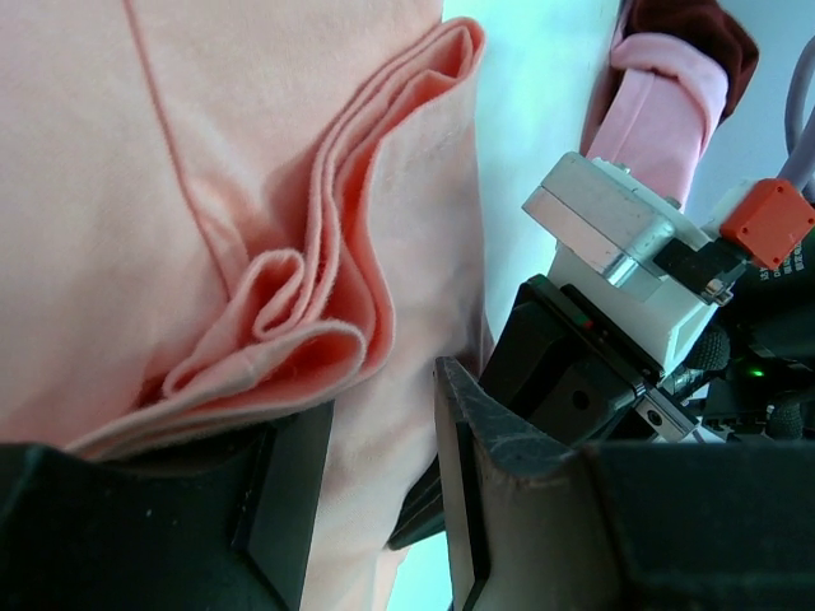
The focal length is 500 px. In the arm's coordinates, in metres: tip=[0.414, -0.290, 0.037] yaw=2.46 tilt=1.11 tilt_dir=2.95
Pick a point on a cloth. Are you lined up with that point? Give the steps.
Cloth: pixel (242, 225)
Going straight down, the gripper lands at: (350, 357)
Offset right in the image ≈ -0.033 m
Offset up in the image ≈ 0.050 m
Image right, in the arm's axes = (cos(yaw), sin(yaw)) = (cos(2.46), sin(2.46)) = (-0.777, 0.630)
Image up, in the arm's axes = (-sin(yaw), cos(yaw)) = (-0.630, -0.777)
Move = offset right × image right + offset up × image up = -0.033 × (-0.777, 0.630) + 0.050 × (-0.630, -0.777) = (-0.006, -0.060) m
Target = tip + move = (0.414, -0.290) + (-0.006, -0.060) = (0.408, -0.350) m
Length of the move = √((-0.006)² + (-0.060)²) = 0.060 m
Lined up (within 0.02 m)? 0.060 ≥ 0.02, so no
